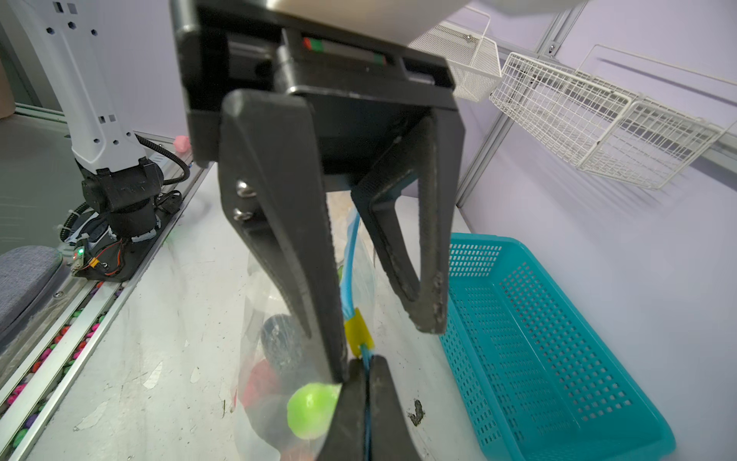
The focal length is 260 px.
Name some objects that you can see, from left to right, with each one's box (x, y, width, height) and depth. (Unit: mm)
yellow plastic clip: [344, 308, 31, 50]; 94 mm
teal plastic basket: [440, 234, 235, 227]; 454 mm

